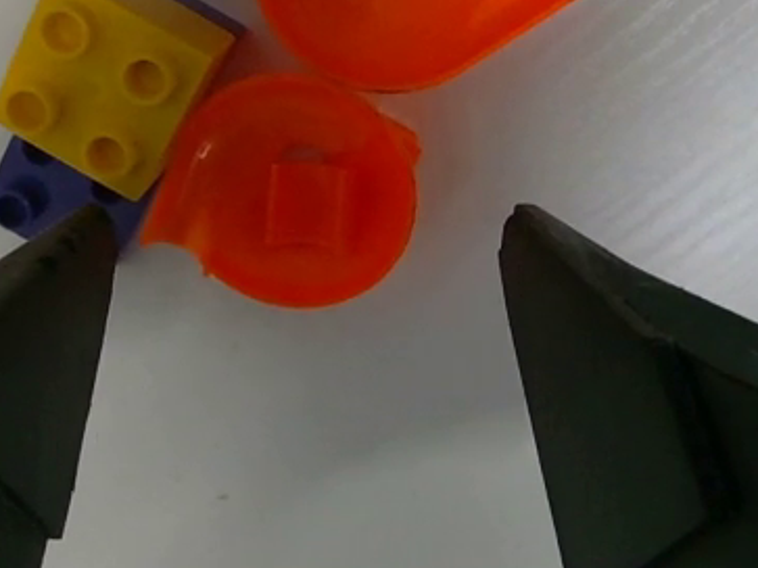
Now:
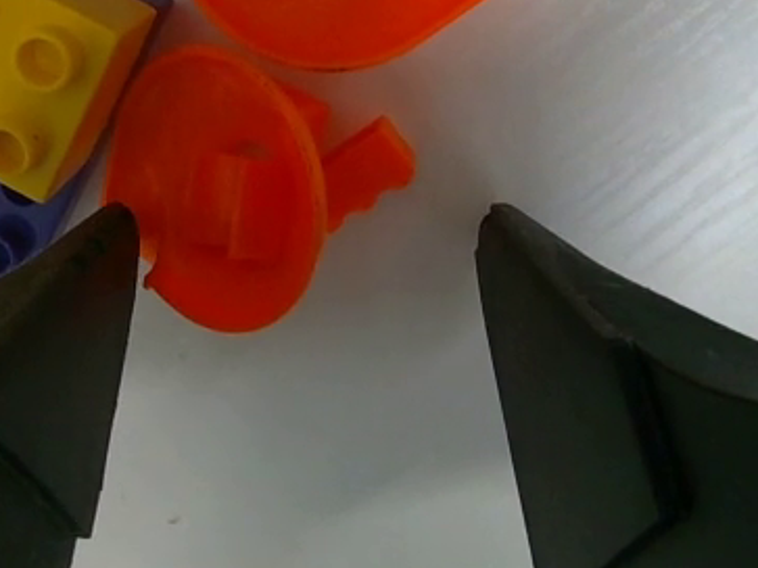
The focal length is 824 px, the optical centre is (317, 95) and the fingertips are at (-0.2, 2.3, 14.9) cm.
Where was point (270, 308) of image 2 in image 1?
[327, 291]
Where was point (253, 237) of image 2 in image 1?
[313, 230]
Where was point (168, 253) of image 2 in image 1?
[232, 247]
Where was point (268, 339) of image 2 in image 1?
[316, 320]
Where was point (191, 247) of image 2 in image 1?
[258, 239]
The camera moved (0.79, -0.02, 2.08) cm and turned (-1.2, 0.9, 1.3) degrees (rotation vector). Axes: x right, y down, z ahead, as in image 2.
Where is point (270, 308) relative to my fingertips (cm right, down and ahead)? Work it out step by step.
Same point in image 1: (327, 291)
Lens distortion: small
Corrected for the turn = (327, 291) rotated by (1.2, -0.9, -1.3) degrees = (318, 273)
Parallax in x = 318 − 270 = 48 px
Pixels from centre = 318 − 317 = 1 px
Depth = (focal length × move right − pixels from centre × move ahead) ÷ parallax = (824 × 0.79 − 1 × 2.08) ÷ 48 = (650.96 − 2.08) ÷ 48 = 648.88 ÷ 48 = 13.5 cm
Right of the camera = (x − centre x) × depth ÷ focal length = (270 − 317) × 13.5 ÷ 824 = -0.8 cm
Down from the camera = (y − centre y) × depth ÷ focal length = (308 − 95) × 13.5 ÷ 824 = 3.5 cm
From the fingertips = (right, down, depth) − fingertips = (-0.8, 3.5, 13.5) − (-0.2, 2.3, 14.9) = (-0.6, 1.2, -1.4) cm
Between the fingers? yes
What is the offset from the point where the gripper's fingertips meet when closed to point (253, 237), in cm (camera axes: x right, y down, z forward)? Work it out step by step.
Same point in image 1: (313, 230)
Lens distortion: small
Corrected for the turn = (313, 230) rotated by (1.2, -0.9, -1.3) degrees = (303, 213)
Parallax in x = 303 − 253 = 50 px
Pixels from centre = 303 − 317 = -14 px
Depth = (focal length × move right − pixels from centre × move ahead) ÷ parallax = (824 × 0.79 − (-14) × 2.08) ÷ 50 = (650.96 − (-29.12)) ÷ 50 = 680.08 ÷ 50 = 13.6 cm
Right of the camera = (x − centre x) × depth ÷ focal length = (253 − 317) × 13.6 ÷ 824 = -1.1 cm
Down from the camera = (y − centre y) × depth ÷ focal length = (237 − 95) × 13.6 ÷ 824 = 2.3 cm
From the fingertips = (right, down, depth) − fingertips = (-1.1, 2.3, 13.6) − (-0.2, 2.3, 14.9) = (-0.9, 0.0, -1.3) cm
Between the fingers? yes
